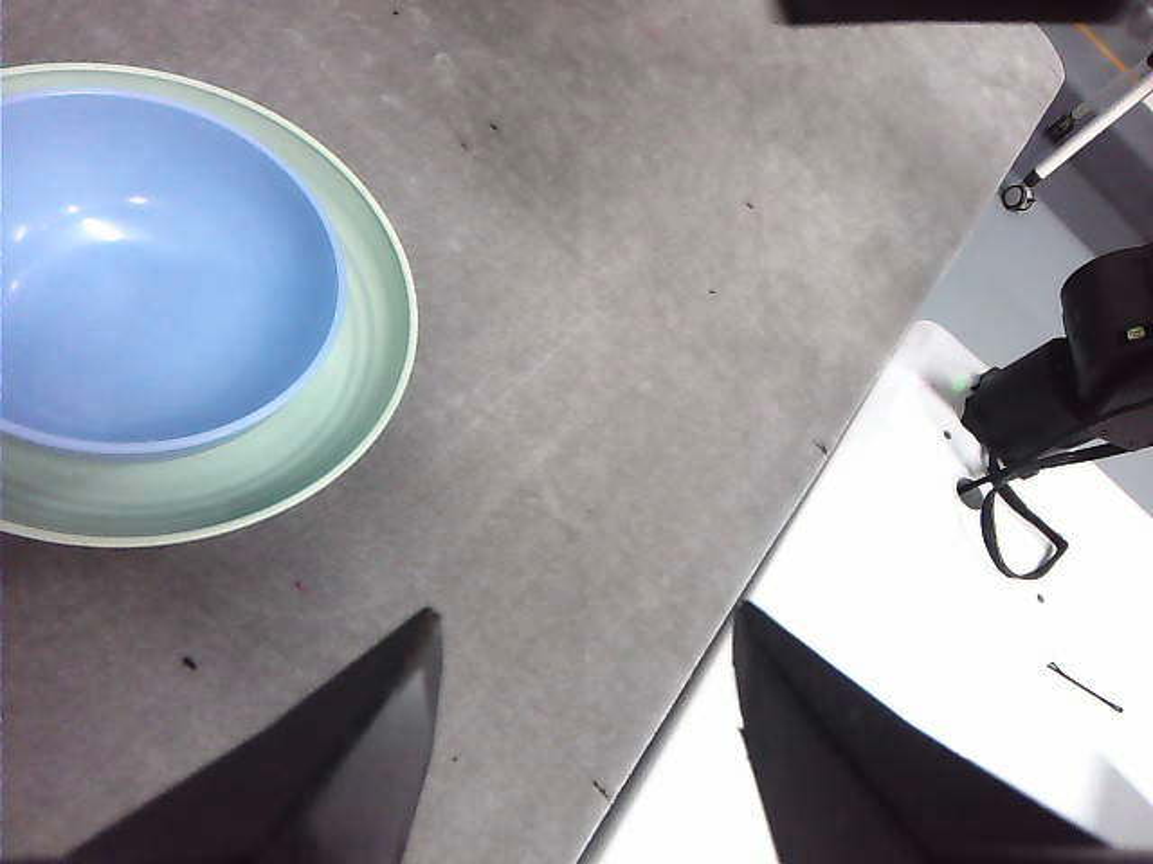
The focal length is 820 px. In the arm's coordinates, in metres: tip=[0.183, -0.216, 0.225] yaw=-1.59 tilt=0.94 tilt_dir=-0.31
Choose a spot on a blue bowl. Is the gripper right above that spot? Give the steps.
Blue bowl: pixel (173, 297)
Going straight down, the gripper lands at: (379, 789)
Offset right in the image ~ -0.102 m
Offset up in the image ~ 0.161 m
Image right, in the arm's axes = (cos(yaw), sin(yaw)) = (cos(-1.59), sin(-1.59)) = (-0.019, -1.000)
Image up, in the arm's axes = (-sin(yaw), cos(yaw)) = (1.000, -0.019)
Move = offset right * image right + offset up * image up = -0.102 * (-0.019, -1.000) + 0.161 * (1.000, -0.019) = (0.163, 0.099) m
New position = tip + move = (0.183, -0.216) + (0.163, 0.099) = (0.346, -0.117) m
Length of the move = sqrt(0.163**2 + 0.099**2) = 0.191 m
Lined up (within 0.02 m)? 0.191 >= 0.02, so no
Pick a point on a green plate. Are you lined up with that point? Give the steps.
Green plate: pixel (58, 495)
Going straight down, the gripper lands at: (379, 789)
Offset right in the image ~ -0.113 m
Offset up in the image ~ 0.073 m
Image right, in the arm's axes = (cos(yaw), sin(yaw)) = (cos(-1.59), sin(-1.59)) = (-0.019, -1.000)
Image up, in the arm's axes = (-sin(yaw), cos(yaw)) = (1.000, -0.019)
Move = offset right * image right + offset up * image up = -0.113 * (-0.019, -1.000) + 0.073 * (1.000, -0.019) = (0.075, 0.112) m
New position = tip + move = (0.183, -0.216) + (0.075, 0.112) = (0.258, -0.104) m
Length of the move = sqrt(0.075**2 + 0.112**2) = 0.135 m
Lined up (within 0.02 m)? 0.135 >= 0.02, so no
